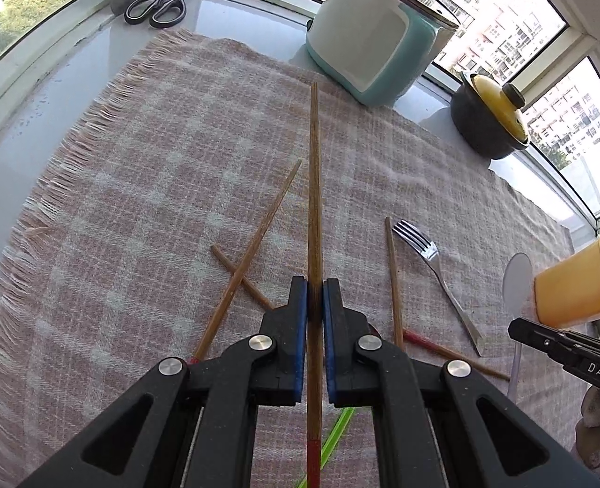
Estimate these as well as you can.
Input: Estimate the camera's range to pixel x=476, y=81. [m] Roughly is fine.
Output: around 0.36 m
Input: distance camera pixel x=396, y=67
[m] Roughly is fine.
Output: around 0.24 m
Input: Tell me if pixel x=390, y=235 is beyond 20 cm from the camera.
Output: yes
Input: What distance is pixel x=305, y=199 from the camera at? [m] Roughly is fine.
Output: around 0.24 m
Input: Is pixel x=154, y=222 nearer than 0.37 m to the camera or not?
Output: yes
